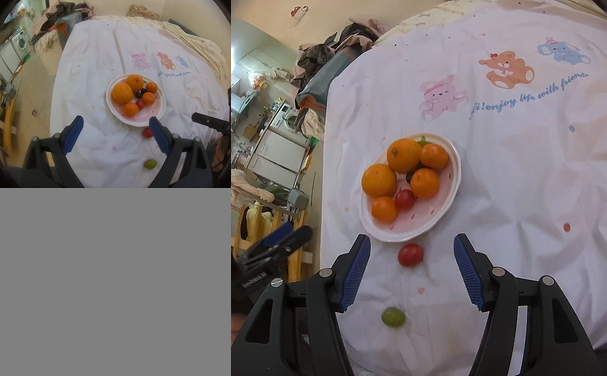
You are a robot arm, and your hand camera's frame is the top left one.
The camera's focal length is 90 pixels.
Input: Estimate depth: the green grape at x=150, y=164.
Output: Around 0.157 metres.
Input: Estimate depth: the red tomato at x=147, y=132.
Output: Around 0.214 metres.
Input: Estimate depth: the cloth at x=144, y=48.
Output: Around 0.463 metres.
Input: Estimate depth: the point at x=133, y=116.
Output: Around 0.253 metres.
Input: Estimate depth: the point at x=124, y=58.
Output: Around 0.385 metres.
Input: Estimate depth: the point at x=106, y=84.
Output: Around 0.301 metres.
